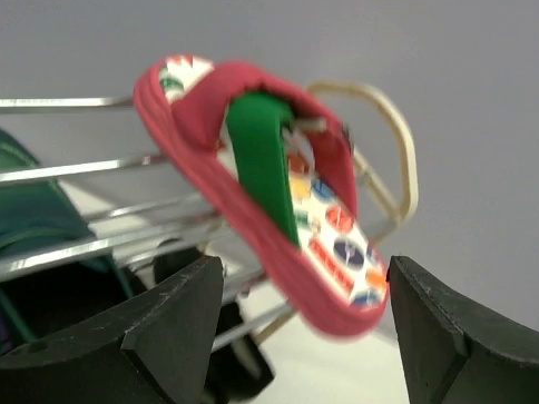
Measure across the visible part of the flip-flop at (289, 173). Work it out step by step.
True span ≈ 10.2 cm
Edge pixels: (230, 224), (342, 129)
Span in pixels = √((342 − 230)² + (224 − 129)²) = 147 px
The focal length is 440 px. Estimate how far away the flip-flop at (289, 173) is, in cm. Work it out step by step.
Distance from the camera = focal length × true span ÷ span in pixels = 440 × 10.2 ÷ 147 = 30.5 cm
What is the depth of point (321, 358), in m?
0.715
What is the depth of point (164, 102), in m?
0.306
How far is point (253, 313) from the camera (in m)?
0.692
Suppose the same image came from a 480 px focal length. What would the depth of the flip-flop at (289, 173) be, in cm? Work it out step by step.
Distance from the camera = focal length × true span ÷ span in pixels = 480 × 10.2 ÷ 147 = 33.3 cm
